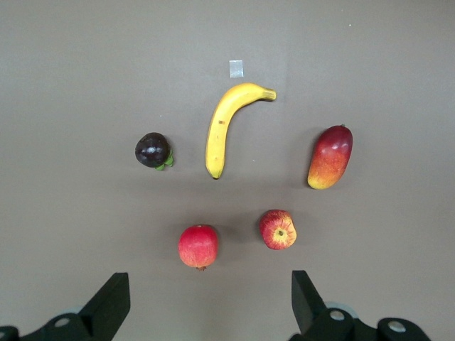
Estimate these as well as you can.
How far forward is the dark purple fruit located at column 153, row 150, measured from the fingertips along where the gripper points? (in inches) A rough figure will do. 12in
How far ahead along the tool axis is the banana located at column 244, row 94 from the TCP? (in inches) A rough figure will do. 13in
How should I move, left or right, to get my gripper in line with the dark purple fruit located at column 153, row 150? Left
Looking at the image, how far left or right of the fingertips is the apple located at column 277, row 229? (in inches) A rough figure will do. Right 4in
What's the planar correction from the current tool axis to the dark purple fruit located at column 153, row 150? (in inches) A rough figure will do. Left 5in, up 3in
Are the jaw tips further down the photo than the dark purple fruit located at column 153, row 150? Yes
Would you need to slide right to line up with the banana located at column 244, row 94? Yes
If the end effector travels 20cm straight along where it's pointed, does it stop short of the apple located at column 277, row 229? Yes
